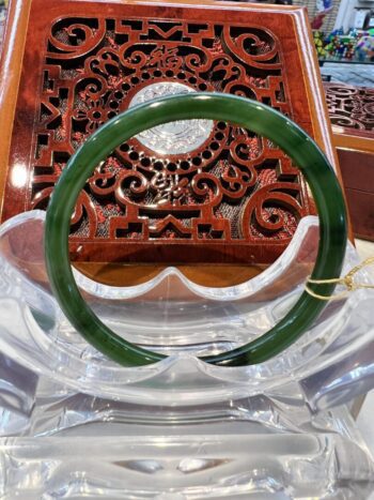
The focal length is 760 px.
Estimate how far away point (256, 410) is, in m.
0.196
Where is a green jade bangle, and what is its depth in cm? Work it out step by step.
Location: (218, 112)
Edges: (45, 243), (342, 196)
Span in the image = √((342 − 45)² + (243 − 196)²) = 301 px
Actual span ≈ 7.2 cm
Depth = focal length × actual span / span in the image = 760 × 7.2 / 301 = 18.2 cm
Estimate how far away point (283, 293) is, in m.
0.230
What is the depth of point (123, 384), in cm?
17.8
